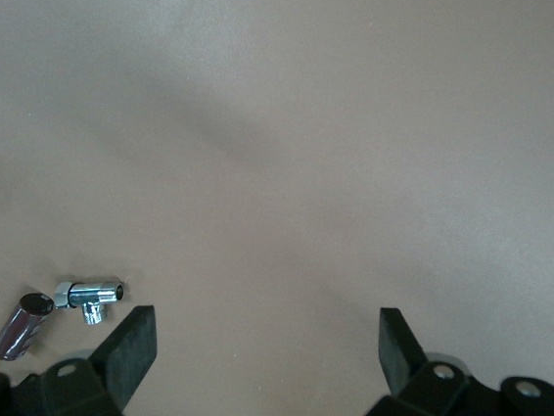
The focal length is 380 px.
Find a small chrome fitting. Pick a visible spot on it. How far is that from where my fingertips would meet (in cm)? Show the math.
Where the fingertips would meet: pixel (267, 328), depth ≈ 16.4 cm
Small chrome fitting: pixel (90, 298), depth ≈ 35.3 cm
Ahead = object depth - fingertip depth = 35.3 - 16.4 = 18.9 cm
Right of the fingertips ≈ -17.7 cm
Down from the fingertips ≈ 4.3 cm
Distance = sqrt(ahead^2 + right^2 + down^2) = sqrt(18.9^2 + (-17.7)^2 + 4.3^2) = 26.2 cm
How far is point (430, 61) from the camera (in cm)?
32.0
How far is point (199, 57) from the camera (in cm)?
33.0
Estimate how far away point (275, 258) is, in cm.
35.5
